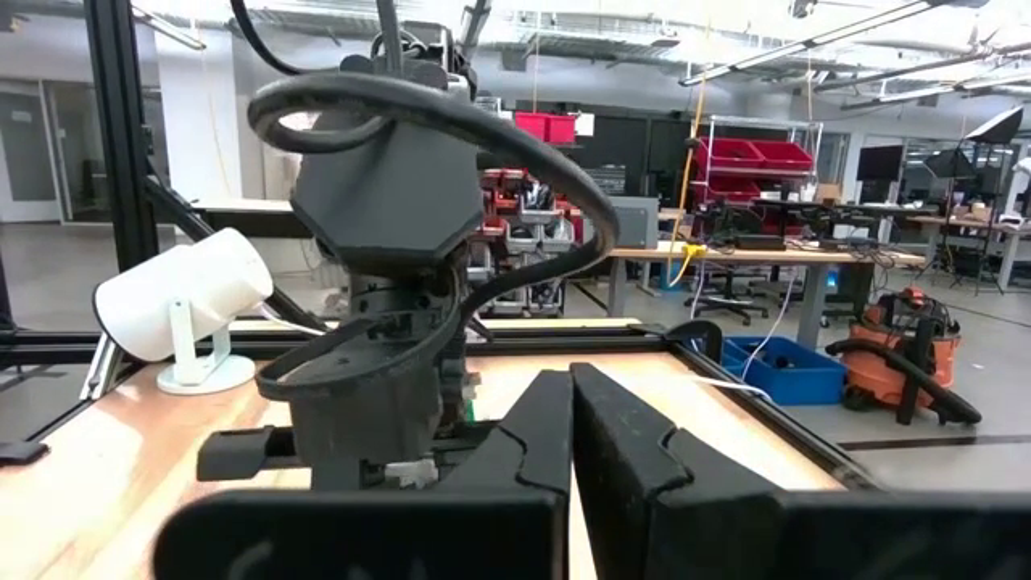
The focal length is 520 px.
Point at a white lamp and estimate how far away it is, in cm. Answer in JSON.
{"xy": [169, 303], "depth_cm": 55.9}
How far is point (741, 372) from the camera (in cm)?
247.9
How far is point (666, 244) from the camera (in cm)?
240.5
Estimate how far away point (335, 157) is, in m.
0.178
